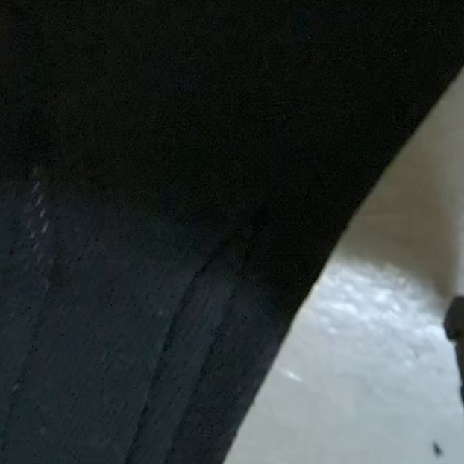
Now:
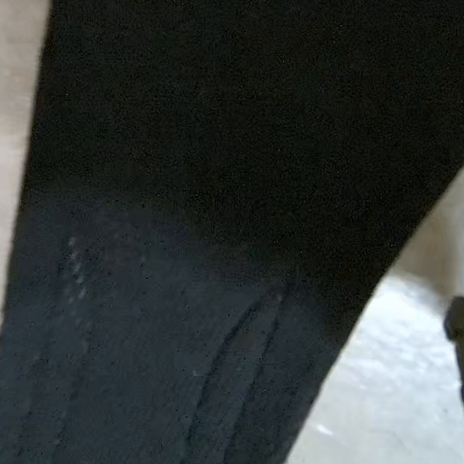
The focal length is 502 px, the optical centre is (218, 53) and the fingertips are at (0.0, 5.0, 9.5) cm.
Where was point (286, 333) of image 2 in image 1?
[255, 272]
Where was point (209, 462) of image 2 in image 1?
[174, 408]
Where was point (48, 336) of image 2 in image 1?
[8, 274]
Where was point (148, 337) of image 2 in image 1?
[114, 274]
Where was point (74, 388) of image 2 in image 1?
[35, 329]
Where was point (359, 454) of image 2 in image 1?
[329, 401]
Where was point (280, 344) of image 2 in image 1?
[249, 283]
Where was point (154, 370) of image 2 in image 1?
[119, 310]
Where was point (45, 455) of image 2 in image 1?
[4, 400]
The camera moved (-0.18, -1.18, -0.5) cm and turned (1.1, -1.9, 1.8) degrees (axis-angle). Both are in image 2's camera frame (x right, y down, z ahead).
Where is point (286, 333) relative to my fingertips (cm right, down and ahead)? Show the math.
In image 1: (255, 272)
Lens distortion: small
Without the rotation = (255, 272) rotated by (-1.1, 1.9, -1.8) degrees = (279, 283)
Parallax in y = 283 - 333 = -50 px
Pixels from centre = 283 - 53 = 230 px
Depth = (focal length * move down - pixels from centre * move ahead) / parallax = (502 * (-1.18) - 230 * (-0.5)) / (-50) = (-592.36 - (-115)) / (-50) = -477.36 / (-50) = 9.5 cm
Right of the camera: about 1.3 cm
Down from the camera: about 5.0 cm
Offset = (right, down, depth) - fingertips = (1.3, 5.0, 9.5) - (0.0, 5.0, 9.5) = (1.3, 0.0, 0.0) cm
Between the fingers? yes
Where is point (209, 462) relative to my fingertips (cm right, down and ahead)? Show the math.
In image 1: (174, 408)
Lens distortion: small, but non-square pixels can throw off triangulation
Depth by eye: about 11.3 cm
Right of the camera: about -0.2 cm
Down from the camera: about 8.6 cm
Offset = (right, down, depth) - fingertips = (-0.2, 8.6, 11.3) - (0.0, 5.0, 9.5) = (-0.2, 3.6, 1.8) cm
Between the fingers? no
